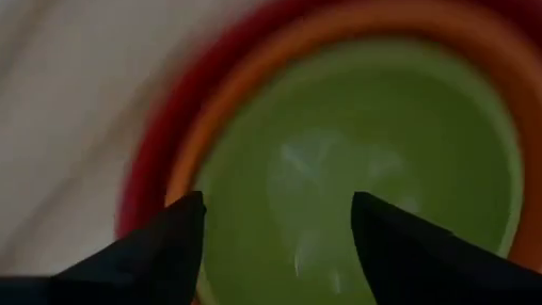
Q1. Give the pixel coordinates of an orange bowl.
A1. (540,138)

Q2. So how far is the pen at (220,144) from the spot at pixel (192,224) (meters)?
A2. This image doesn't seem to have a pen in it.

